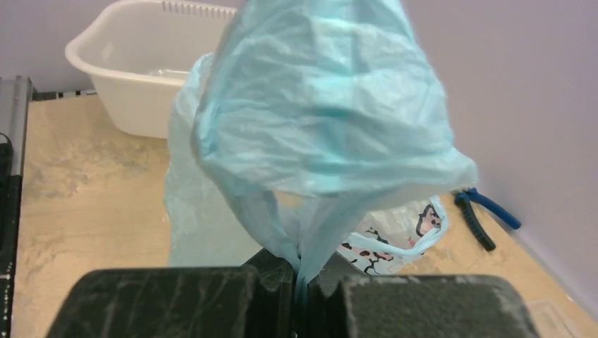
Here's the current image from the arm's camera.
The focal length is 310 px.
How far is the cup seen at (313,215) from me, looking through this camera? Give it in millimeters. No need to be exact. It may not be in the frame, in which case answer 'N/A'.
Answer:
N/A
